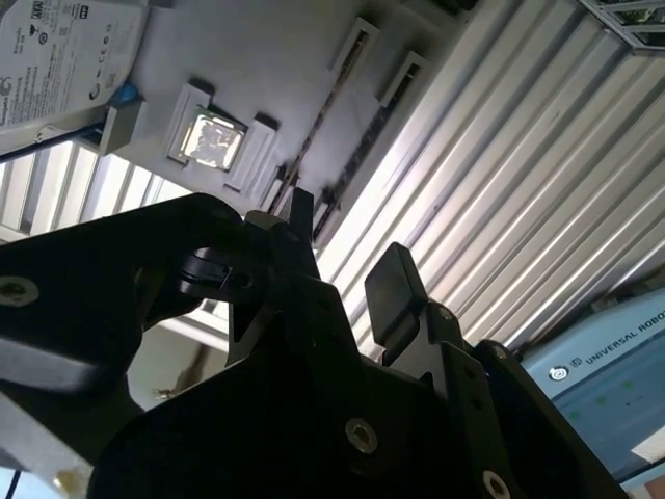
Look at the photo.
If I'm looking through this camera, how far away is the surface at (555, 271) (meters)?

0.347

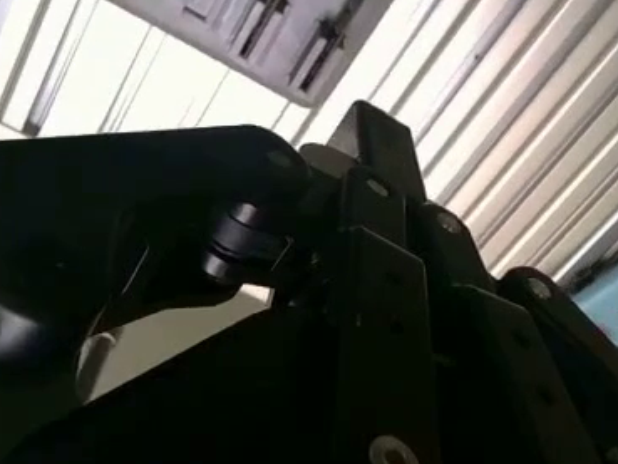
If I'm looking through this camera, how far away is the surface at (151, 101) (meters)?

0.385

